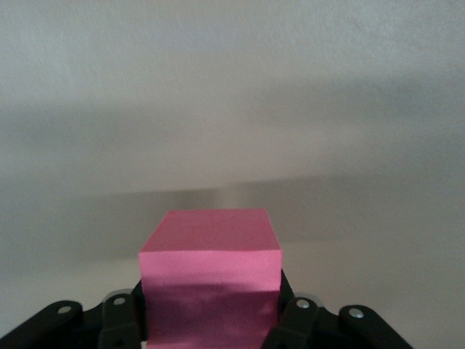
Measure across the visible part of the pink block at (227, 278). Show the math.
Actual size ≈ 5.8 cm
Edge pixels: (142, 278), (280, 278)
Size in pixels = 280 - 142 = 138 px
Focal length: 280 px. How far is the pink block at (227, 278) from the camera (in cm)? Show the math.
Depth = focal length * actual size / size in pixels = 280 * 5.8 / 138 = 11.8 cm
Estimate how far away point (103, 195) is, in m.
0.24
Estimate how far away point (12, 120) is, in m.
0.21
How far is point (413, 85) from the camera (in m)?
0.21
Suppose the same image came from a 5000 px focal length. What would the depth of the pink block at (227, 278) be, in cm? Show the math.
Depth = focal length * actual size / size in pixels = 5000 * 5.8 / 138 = 210.1 cm
